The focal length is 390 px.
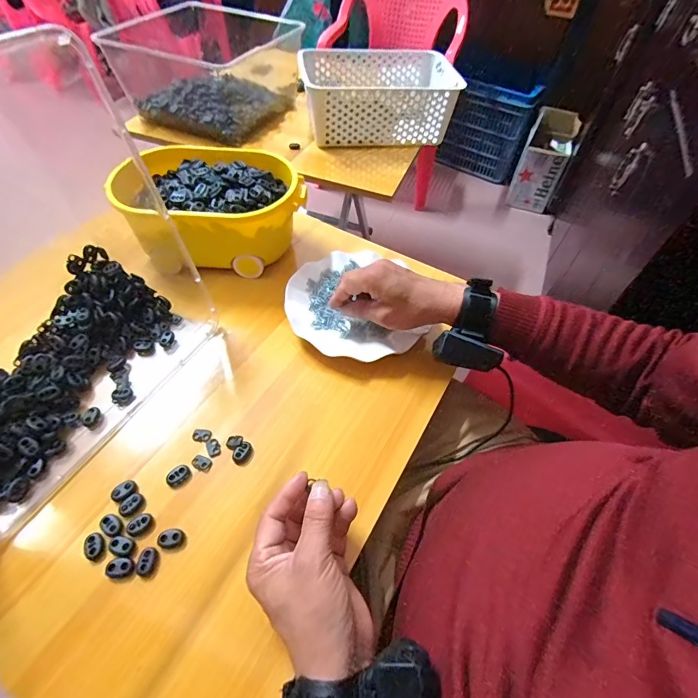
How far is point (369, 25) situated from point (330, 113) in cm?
100.2

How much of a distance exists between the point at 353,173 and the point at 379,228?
715mm

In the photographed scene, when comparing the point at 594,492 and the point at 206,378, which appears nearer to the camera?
the point at 594,492

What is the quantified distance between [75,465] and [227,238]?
29.9 centimetres

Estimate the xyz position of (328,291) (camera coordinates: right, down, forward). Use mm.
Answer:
(-27, -77, 515)

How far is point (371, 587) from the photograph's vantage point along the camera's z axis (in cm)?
36.6

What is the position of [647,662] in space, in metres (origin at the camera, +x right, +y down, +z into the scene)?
(0.145, 0.152, 0.187)

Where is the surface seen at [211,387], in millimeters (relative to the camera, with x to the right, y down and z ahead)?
(-157, 44, 439)

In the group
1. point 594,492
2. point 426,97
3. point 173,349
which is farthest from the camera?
point 426,97

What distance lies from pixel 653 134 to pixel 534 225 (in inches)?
26.38

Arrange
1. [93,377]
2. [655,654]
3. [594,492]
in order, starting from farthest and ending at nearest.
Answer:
[93,377]
[594,492]
[655,654]

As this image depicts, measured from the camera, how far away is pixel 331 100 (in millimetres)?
713

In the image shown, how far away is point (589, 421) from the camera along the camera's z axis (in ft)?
1.422

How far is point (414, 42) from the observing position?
1.434m

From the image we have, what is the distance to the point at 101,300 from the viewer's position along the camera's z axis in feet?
1.486

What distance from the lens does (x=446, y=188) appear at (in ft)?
4.966

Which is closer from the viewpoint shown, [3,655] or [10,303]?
[3,655]

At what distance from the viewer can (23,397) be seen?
0.388 meters

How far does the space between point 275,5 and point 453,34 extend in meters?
1.159

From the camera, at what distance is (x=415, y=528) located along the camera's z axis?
0.385 m

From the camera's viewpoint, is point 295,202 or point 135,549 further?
point 295,202

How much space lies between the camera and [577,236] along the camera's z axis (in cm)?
153.8

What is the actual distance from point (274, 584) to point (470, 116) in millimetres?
1807
